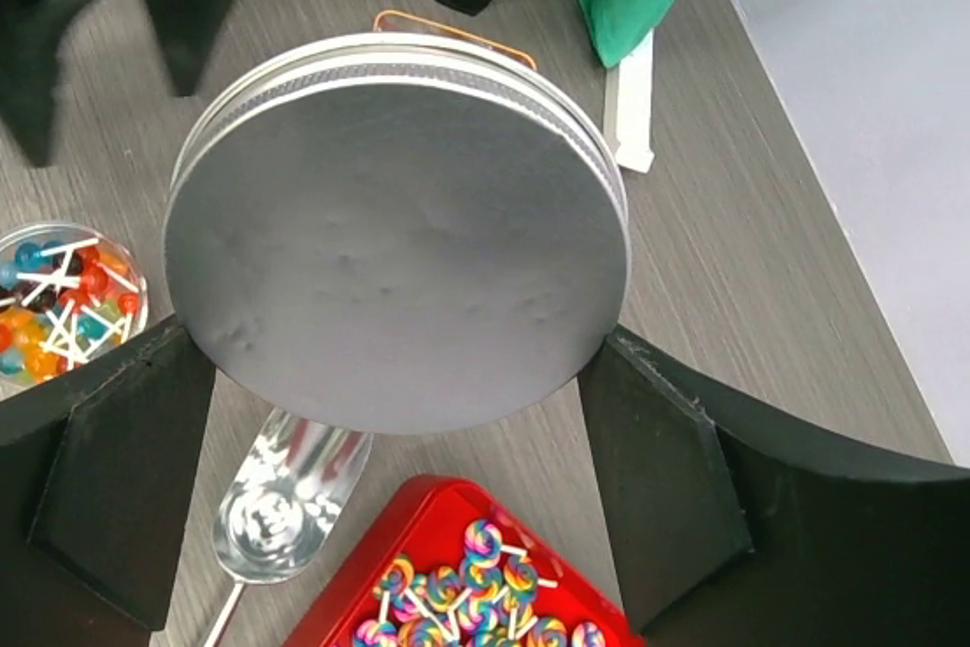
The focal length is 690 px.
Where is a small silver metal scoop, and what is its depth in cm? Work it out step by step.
Location: (286, 497)
Edges: (216, 518), (304, 565)
Apparent size = sqrt((304 - 216)**2 + (565 - 518)**2) = 100 px
Actual size ~ 5.2 cm
Depth = focal length * actual size / apparent size = 690 * 5.2 / 100 = 35.9 cm
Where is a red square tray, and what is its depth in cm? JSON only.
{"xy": [332, 618], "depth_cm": 34.3}
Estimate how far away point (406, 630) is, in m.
0.377
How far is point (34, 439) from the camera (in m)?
0.079
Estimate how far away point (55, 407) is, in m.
0.090
